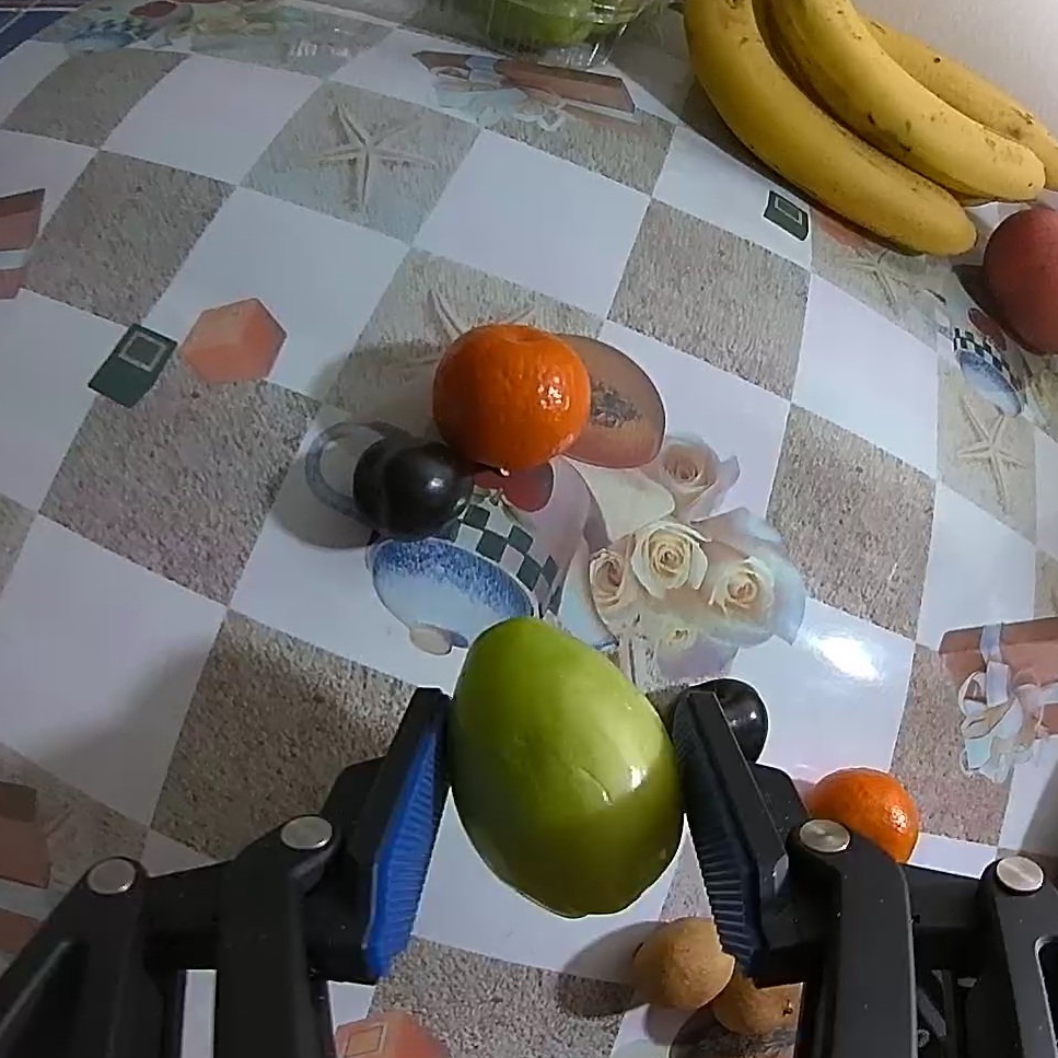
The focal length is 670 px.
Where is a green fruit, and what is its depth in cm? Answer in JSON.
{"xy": [565, 772], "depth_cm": 9.3}
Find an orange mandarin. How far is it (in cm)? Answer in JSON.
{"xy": [510, 395], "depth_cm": 15.6}
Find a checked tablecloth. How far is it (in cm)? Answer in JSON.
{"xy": [108, 636], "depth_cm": 14.5}
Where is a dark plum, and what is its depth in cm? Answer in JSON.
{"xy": [411, 485], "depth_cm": 15.3}
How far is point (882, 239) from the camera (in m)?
0.260
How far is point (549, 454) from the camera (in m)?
0.168
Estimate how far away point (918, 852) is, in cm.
18.2
